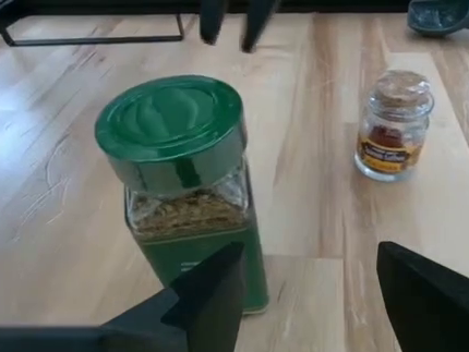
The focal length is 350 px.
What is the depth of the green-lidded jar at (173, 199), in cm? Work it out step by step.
True span ≈ 4.0 cm
Endpoints: (125, 206), (251, 189)
Span in pixels = √((251 − 125)² + (206 − 189)²) = 127 px
Depth = focal length × true span / span in pixels = 350 × 4.0 / 127 = 11.0 cm
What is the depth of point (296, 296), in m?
0.180
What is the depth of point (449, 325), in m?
0.070
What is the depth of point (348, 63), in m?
0.343
